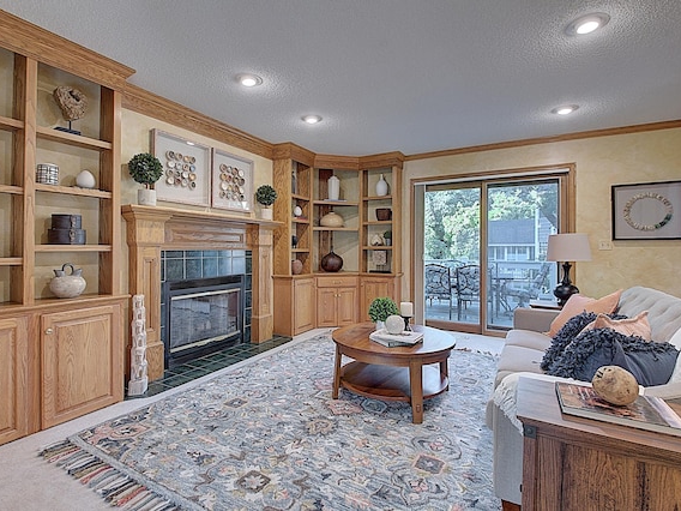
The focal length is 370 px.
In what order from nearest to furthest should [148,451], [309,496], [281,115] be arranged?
[309,496] → [148,451] → [281,115]

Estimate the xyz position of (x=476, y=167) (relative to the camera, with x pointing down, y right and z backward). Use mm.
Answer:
(-1171, 1801, -4973)

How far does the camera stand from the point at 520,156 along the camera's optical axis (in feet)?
15.5

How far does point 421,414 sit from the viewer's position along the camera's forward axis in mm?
2498

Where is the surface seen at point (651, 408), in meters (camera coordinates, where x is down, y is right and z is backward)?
(0.47, 0.96, -1.18)

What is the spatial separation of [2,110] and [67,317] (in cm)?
142

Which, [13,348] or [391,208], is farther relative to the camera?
[391,208]

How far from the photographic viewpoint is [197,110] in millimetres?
3632

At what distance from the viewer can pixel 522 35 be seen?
2382 mm

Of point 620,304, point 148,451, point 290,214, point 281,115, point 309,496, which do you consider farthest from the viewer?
point 290,214

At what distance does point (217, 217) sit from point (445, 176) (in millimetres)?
3125

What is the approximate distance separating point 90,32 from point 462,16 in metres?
2.29

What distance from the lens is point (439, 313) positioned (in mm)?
5639

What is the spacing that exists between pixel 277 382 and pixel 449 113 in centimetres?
304

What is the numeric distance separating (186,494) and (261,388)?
1350 millimetres

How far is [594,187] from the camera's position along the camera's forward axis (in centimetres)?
436

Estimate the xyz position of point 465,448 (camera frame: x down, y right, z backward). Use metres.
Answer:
(1.12, 0.73, -2.18)

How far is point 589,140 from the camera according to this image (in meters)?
4.36

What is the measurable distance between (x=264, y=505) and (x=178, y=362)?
233 centimetres

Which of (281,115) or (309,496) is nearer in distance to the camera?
(309,496)

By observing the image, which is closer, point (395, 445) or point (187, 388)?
point (395, 445)

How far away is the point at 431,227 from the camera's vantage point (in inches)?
221

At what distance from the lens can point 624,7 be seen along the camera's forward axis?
6.96 feet
